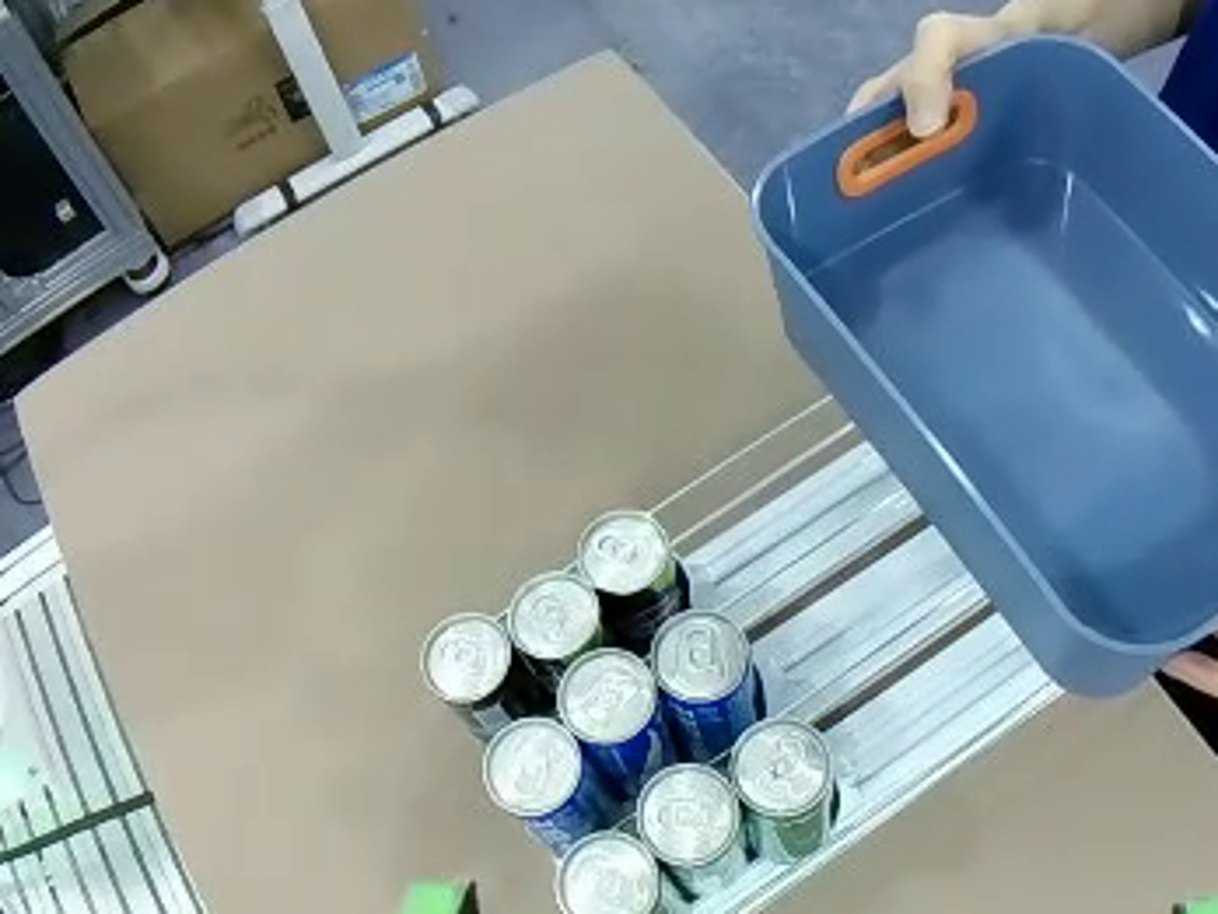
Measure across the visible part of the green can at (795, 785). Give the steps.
True size ≈ 4.7 cm
Endpoints: (745, 803), (834, 773)
Size in the image = √((834 − 745)² + (803 − 773)²) = 94 px
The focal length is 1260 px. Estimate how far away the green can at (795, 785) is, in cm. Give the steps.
Distance = focal length × true size ÷ size in the image = 1260 × 4.7 ÷ 94 = 63.0 cm
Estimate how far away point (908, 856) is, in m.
0.744
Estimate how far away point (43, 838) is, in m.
0.850
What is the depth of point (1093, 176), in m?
0.616
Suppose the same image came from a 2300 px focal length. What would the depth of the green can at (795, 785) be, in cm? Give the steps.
Distance = focal length × true size ÷ size in the image = 2300 × 4.7 ÷ 94 = 115.0 cm
